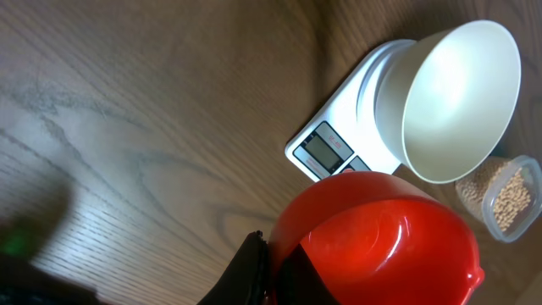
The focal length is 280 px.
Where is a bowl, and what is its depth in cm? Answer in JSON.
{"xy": [449, 91], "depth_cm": 34.8}
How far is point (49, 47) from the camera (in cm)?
22.4
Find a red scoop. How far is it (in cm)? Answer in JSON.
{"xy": [390, 246], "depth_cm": 11.4}
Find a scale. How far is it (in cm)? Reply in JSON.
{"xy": [337, 146], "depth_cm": 34.1}
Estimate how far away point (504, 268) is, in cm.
67.8
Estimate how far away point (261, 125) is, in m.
0.32
